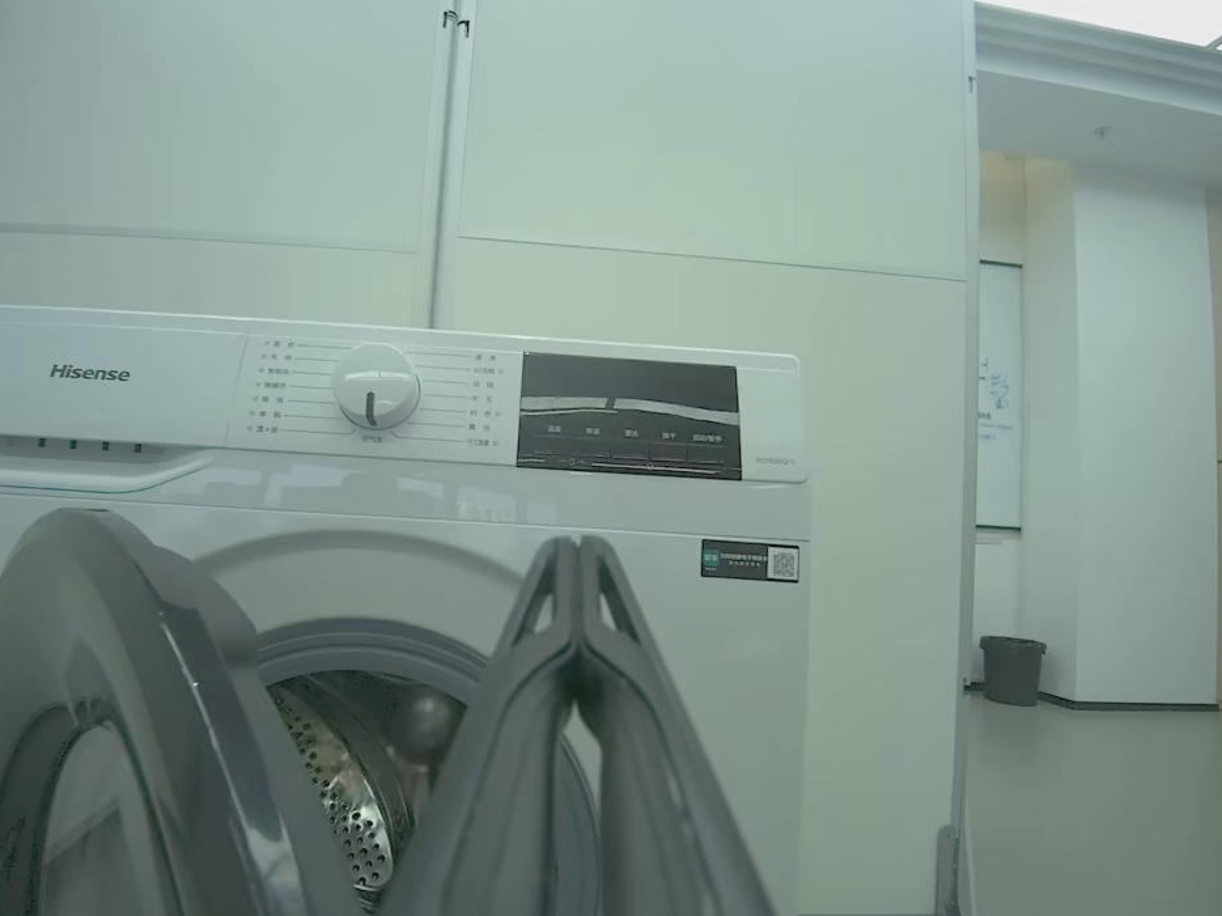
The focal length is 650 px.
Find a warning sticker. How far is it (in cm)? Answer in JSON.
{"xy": [730, 560], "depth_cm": 41.3}
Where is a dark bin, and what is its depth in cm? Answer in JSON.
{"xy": [1009, 652], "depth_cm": 315.8}
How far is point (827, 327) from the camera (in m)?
1.076
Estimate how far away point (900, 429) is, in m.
1.091
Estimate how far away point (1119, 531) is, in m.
2.952
